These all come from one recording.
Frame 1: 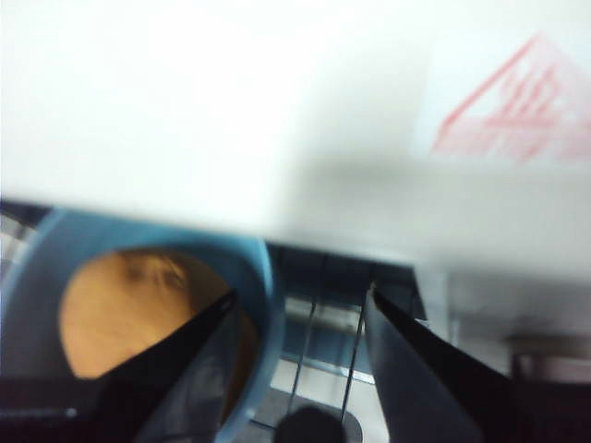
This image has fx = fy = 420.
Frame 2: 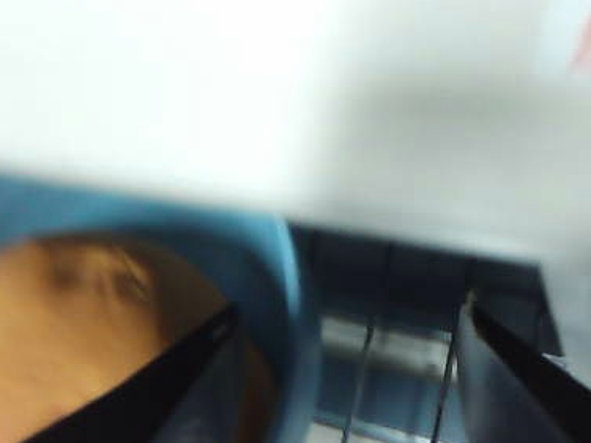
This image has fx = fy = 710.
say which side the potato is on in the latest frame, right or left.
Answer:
Left
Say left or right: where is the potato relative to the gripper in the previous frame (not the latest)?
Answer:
Left
